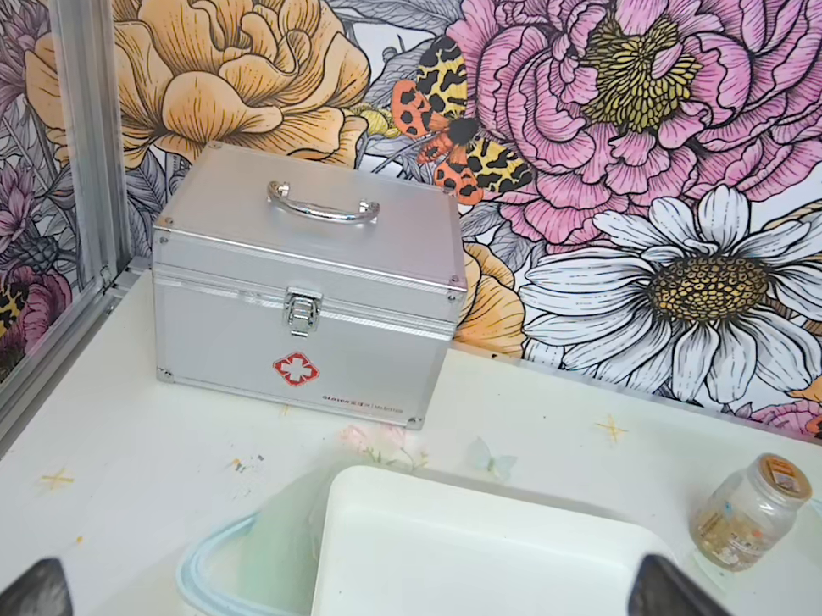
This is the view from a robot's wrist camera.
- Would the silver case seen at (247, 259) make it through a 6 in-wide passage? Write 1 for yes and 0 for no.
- 0
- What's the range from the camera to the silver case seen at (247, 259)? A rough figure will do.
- Approx. 18 in
